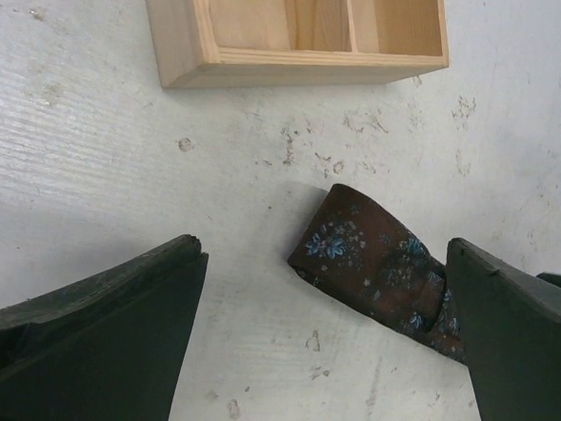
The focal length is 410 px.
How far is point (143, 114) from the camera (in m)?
0.193
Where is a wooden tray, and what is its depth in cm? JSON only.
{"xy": [262, 25], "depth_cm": 22.9}
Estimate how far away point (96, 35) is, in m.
0.180
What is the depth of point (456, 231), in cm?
35.5
